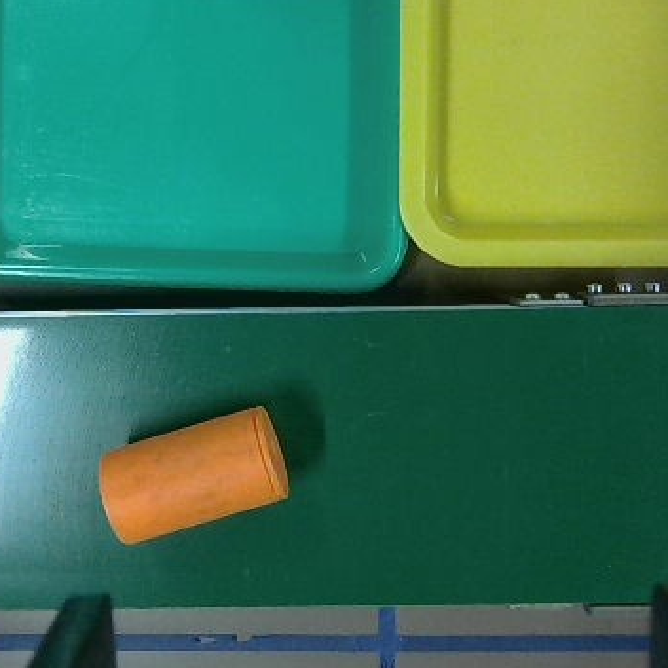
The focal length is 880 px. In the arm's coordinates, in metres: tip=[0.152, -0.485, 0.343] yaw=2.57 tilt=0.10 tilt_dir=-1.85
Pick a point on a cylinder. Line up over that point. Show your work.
Cylinder: pixel (221, 467)
Going straight down, the gripper lands at: (354, 410)
Offset right in the picture: about -0.064 m
Offset up in the picture: about -0.024 m
Picture right, in the arm's axes = (cos(yaw), sin(yaw)) = (cos(2.57), sin(2.57)) = (-0.841, 0.541)
Picture up, in the arm's axes = (-sin(yaw), cos(yaw)) = (-0.541, -0.841)
Move = offset right * picture right + offset up * picture up = -0.064 * (-0.841, 0.541) + (-0.024) * (-0.541, -0.841) = (0.067, -0.014) m
Target = tip + move = (0.152, -0.485) + (0.067, -0.014) = (0.219, -0.499) m
Distance to move = sqrt(0.067^2 + (-0.014)^2) = 0.068 m
Lined up before the move (within 0.02 m)? 0.068 >= 0.02, so no
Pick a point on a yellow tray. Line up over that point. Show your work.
Yellow tray: pixel (651, 25)
Going straight down, the gripper lands at: (354, 410)
Offset right in the picture: about 0.171 m
Offset up in the picture: about 0.207 m
Picture right, in the arm's axes = (cos(yaw), sin(yaw)) = (cos(2.57), sin(2.57)) = (-0.841, 0.541)
Picture up, in the arm's axes = (-sin(yaw), cos(yaw)) = (-0.541, -0.841)
Move = offset right * picture right + offset up * picture up = 0.171 * (-0.841, 0.541) + 0.207 * (-0.541, -0.841) = (-0.256, -0.082) m
Target = tip + move = (0.152, -0.485) + (-0.256, -0.082) = (-0.104, -0.567) m
Distance to move = sqrt((-0.256)^2 + (-0.082)^2) = 0.269 m
Lined up before the move (within 0.02 m)? 0.269 >= 0.02, so no
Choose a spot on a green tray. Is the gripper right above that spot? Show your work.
Green tray: pixel (175, 54)
Going straight down, the gripper lands at: (354, 410)
Offset right in the picture: about -0.098 m
Offset up in the picture: about 0.196 m
Picture right, in the arm's axes = (cos(yaw), sin(yaw)) = (cos(2.57), sin(2.57)) = (-0.841, 0.541)
Picture up, in the arm's axes = (-sin(yaw), cos(yaw)) = (-0.541, -0.841)
Move = offset right * picture right + offset up * picture up = -0.098 * (-0.841, 0.541) + 0.196 * (-0.541, -0.841) = (-0.024, -0.218) m
Target = tip + move = (0.152, -0.485) + (-0.024, -0.218) = (0.128, -0.703) m
Distance to move = sqrt((-0.024)^2 + (-0.218)^2) = 0.219 m
Lined up (within 0.02 m)? 0.219 >= 0.02, so no
